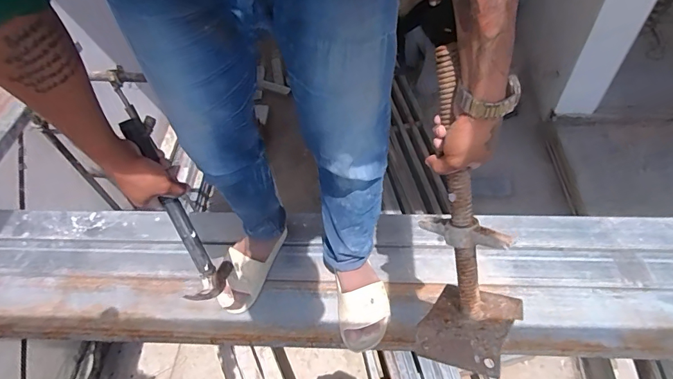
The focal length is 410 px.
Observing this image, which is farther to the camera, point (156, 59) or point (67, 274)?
point (67, 274)

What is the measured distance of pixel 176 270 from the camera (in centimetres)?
106.2

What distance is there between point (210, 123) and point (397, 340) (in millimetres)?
614

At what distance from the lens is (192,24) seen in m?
0.523

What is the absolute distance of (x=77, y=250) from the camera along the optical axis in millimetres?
1133

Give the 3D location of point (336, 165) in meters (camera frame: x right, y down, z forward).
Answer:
(0.000, -0.037, 0.637)

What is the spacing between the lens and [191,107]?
58.2 centimetres

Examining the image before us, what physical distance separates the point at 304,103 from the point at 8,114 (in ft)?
5.126

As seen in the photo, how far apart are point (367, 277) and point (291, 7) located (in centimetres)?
64.7

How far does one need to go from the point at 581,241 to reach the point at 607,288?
138mm

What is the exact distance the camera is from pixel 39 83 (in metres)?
0.450

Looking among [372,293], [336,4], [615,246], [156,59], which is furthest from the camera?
[615,246]

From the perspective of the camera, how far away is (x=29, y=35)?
1.373ft

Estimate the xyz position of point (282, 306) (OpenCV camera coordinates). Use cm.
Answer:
(-12.7, 27.9, 98.2)

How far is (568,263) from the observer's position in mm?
1018

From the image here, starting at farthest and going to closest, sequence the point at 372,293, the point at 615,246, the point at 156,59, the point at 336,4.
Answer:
the point at 615,246, the point at 372,293, the point at 156,59, the point at 336,4

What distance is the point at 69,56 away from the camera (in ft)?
1.527

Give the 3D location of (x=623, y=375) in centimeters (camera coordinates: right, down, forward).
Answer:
(152.2, 98.5, 212.2)

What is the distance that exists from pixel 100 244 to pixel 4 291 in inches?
9.38

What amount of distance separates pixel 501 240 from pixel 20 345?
2.427 metres

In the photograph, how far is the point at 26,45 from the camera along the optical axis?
0.419m

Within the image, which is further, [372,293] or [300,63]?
[372,293]

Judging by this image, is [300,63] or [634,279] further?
[634,279]
